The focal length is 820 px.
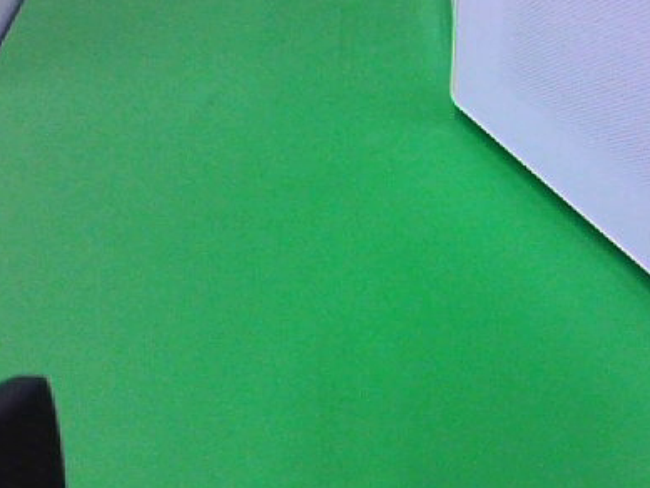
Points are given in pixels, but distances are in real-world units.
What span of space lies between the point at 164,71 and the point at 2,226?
0.168 meters

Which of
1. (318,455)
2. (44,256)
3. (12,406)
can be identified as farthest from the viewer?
(44,256)

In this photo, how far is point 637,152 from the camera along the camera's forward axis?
407 mm

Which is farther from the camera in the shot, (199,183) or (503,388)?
(199,183)

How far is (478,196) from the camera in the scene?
1.655ft

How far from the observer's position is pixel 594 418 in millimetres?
398

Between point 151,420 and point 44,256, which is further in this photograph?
point 44,256

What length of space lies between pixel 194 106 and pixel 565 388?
32.5cm

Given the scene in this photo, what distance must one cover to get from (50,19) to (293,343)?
0.387 metres

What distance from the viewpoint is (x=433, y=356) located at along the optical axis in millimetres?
431

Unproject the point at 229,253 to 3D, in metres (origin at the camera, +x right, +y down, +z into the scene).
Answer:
(-0.056, 0.005, 0.493)

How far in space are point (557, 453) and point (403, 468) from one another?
0.073 m

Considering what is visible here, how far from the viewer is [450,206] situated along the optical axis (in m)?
0.500

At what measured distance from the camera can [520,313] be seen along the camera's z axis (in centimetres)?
44.4

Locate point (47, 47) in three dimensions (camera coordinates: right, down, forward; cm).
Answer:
(-21.2, -15.1, 65.2)

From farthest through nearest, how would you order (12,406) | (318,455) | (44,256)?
(44,256) → (318,455) → (12,406)

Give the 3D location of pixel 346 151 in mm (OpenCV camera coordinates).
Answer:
(14, -61, 543)

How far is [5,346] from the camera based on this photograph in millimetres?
464

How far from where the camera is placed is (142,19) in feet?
2.189

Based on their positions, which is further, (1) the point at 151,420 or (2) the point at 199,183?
(2) the point at 199,183

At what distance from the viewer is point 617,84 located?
398 mm

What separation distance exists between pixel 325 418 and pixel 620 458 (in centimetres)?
14.3

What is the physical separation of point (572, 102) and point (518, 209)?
0.081 meters
